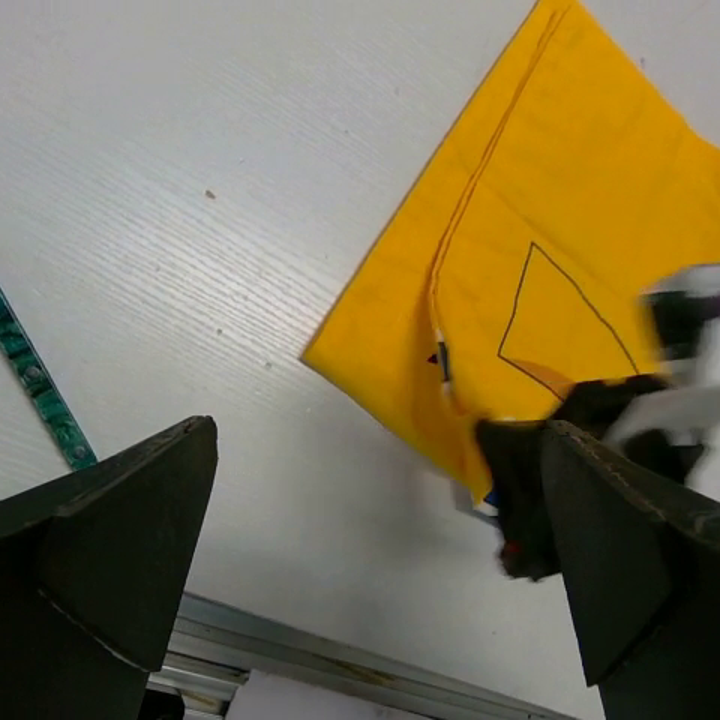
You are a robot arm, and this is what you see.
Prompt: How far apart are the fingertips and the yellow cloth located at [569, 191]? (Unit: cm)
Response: The yellow cloth located at [569, 191] is 37.6 cm away.

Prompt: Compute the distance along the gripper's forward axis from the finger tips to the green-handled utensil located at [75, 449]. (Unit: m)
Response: 0.074 m along the approach axis.

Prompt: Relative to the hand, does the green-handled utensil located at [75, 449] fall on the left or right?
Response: I'd say left.

